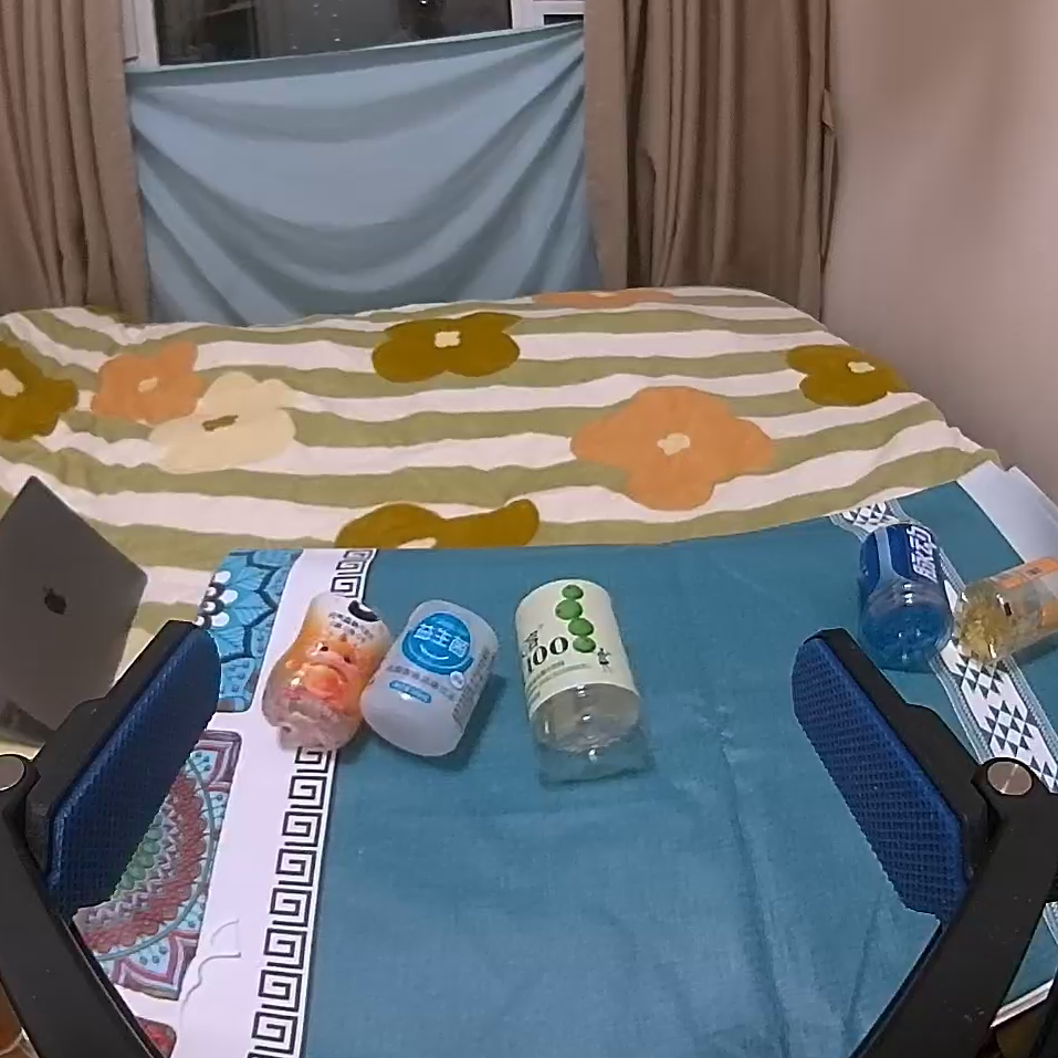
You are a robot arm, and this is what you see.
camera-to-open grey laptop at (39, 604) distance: 59.8 cm.
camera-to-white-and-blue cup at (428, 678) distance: 34.9 cm.
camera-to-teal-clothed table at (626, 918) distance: 27.4 cm.
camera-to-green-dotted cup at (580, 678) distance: 34.1 cm.
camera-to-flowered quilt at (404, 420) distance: 103.4 cm.
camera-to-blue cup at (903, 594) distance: 37.3 cm.
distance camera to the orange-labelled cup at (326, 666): 36.0 cm.
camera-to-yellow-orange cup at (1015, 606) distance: 35.0 cm.
